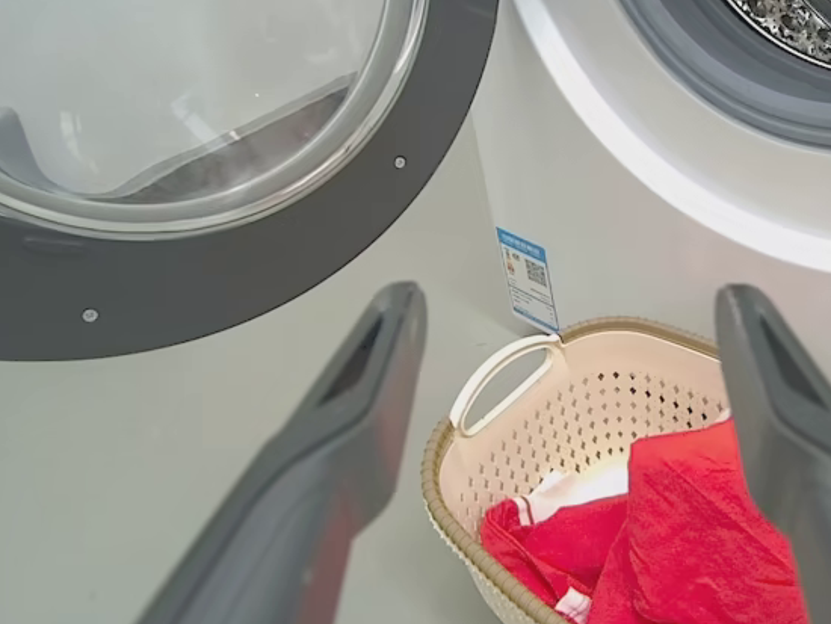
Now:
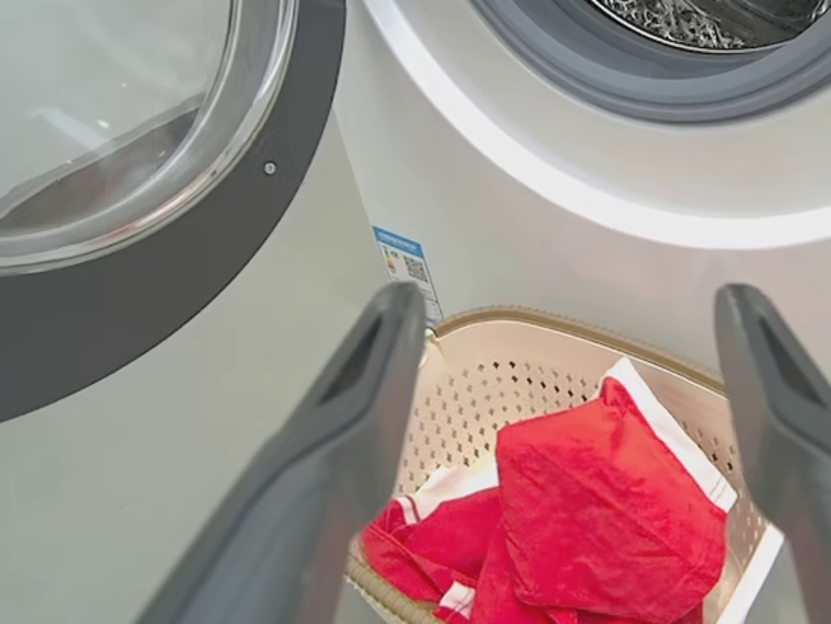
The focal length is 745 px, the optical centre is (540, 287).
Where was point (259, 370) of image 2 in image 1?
hidden
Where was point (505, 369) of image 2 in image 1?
[625, 380]
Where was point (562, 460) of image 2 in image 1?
[695, 478]
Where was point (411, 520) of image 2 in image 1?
[526, 521]
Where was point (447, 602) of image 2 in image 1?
[562, 606]
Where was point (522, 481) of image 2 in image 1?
[652, 495]
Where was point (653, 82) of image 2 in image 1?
[814, 105]
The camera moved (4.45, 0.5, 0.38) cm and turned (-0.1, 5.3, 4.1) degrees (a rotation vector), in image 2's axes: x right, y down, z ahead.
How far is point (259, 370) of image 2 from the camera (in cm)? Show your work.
Same point in image 1: hidden, so can't triangulate
Estimated depth ~ 76.3 cm
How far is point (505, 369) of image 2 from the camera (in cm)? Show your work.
Same point in image 1: (625, 380)
Lens distortion: small
Corrected for the turn = (625, 380) rotated by (0.1, -5.3, -4.1) degrees = (562, 374)
Parallax in x = 562 - 505 = 57 px
Pixels from centre = 562 - 540 = 22 px
Depth = (focal length * move right - pixels from centre * move ahead) / parallax = (745 * 4.45 - 22 * 0.38) / 57 = (3315.25 - 8.36) / 57 = 3306.89 / 57 = 58.0 cm
